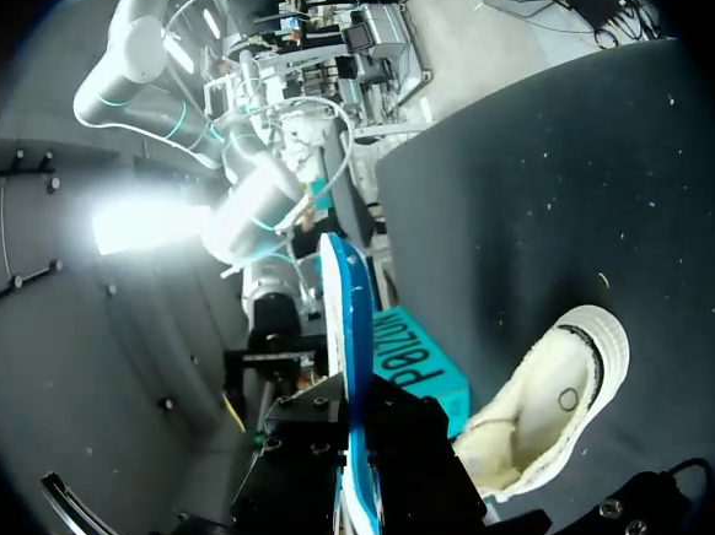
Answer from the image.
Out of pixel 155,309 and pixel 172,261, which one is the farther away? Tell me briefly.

That's pixel 172,261.

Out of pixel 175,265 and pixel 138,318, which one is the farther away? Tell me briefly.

That's pixel 175,265.

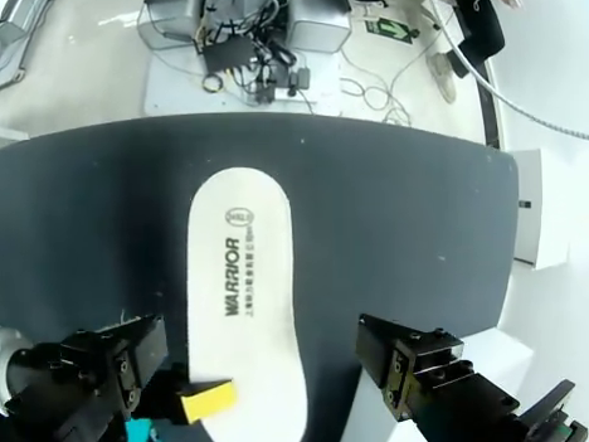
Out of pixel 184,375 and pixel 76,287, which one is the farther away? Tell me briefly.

That's pixel 76,287.

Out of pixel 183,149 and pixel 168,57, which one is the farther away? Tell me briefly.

That's pixel 168,57.

